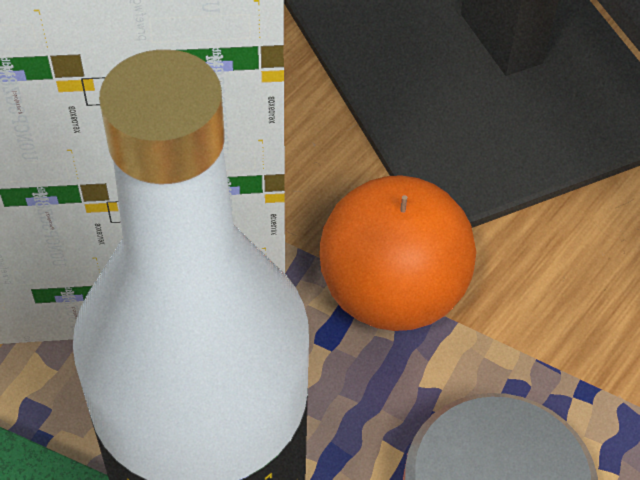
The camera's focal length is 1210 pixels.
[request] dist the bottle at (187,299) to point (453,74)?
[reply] 39.0 centimetres
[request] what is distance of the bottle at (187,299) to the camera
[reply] 34.3 centimetres
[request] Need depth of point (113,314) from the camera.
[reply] 35.8 centimetres
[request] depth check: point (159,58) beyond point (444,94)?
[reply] no
